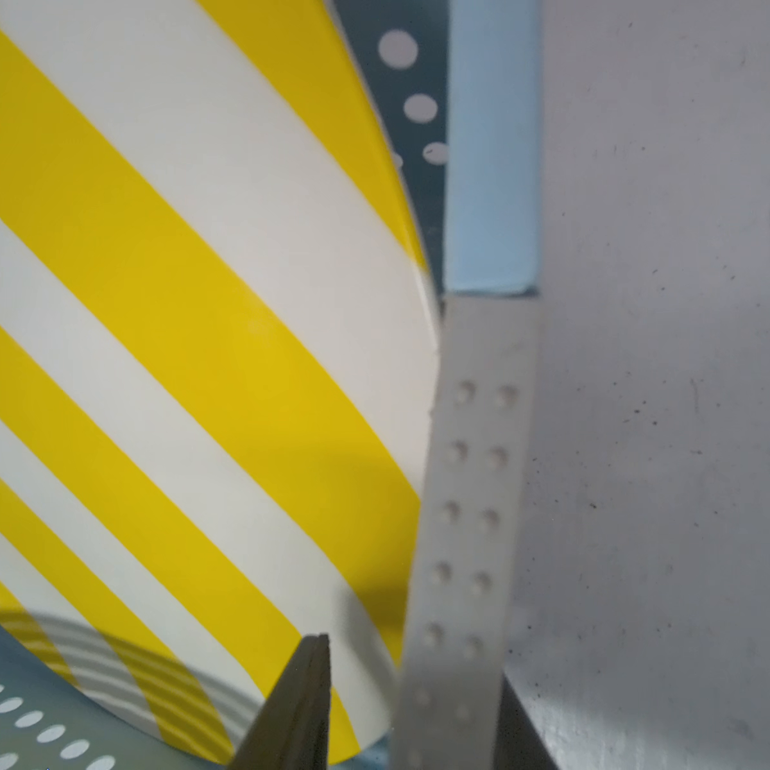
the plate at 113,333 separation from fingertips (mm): 85
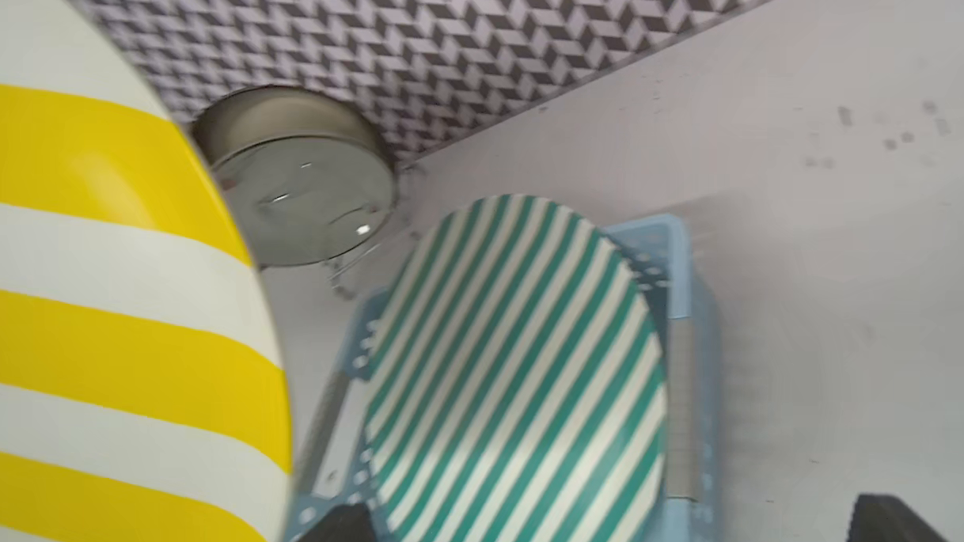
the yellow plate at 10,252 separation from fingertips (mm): 184
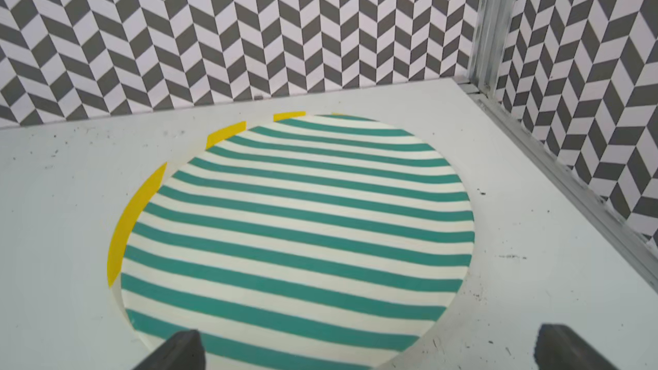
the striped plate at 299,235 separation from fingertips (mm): 174
